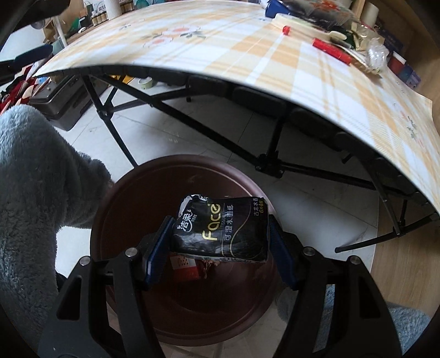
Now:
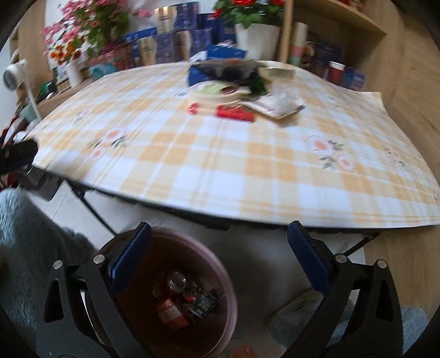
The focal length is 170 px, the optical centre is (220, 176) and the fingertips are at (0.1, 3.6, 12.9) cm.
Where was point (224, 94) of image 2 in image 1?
[318, 30]
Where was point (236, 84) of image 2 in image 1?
[324, 29]
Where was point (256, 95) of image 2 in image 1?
[347, 46]
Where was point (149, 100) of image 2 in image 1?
[222, 15]
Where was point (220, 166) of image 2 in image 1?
[338, 87]
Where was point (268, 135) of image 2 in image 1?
[367, 84]
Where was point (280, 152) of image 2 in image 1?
[381, 103]
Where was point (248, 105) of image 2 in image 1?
[344, 49]
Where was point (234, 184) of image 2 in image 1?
[358, 110]
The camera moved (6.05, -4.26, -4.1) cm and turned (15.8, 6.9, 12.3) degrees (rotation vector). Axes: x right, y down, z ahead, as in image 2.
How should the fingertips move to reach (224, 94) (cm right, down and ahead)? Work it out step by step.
Match in image 1: (318, 30)
Lens distortion: too large to triangulate
Depth ≈ 22.1 cm
Right of the camera ≈ 0.6 cm
Down from the camera ≈ -11.5 cm
From the fingertips = (right, down, depth) − fingertips = (0.6, -11.5, 22.1) − (0.1, 3.6, 12.9) = (0.5, -15.1, 9.2) cm
Between the fingers? no
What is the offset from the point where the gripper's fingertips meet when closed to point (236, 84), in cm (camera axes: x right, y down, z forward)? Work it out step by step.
Match in image 1: (324, 29)
Lens distortion: too large to triangulate
Depth ≈ 25.3 cm
Right of the camera ≈ 2.6 cm
Down from the camera ≈ -15.2 cm
From the fingertips = (right, down, depth) − fingertips = (2.6, -15.2, 25.3) − (0.1, 3.6, 12.9) = (2.5, -18.8, 12.4) cm
Between the fingers? no
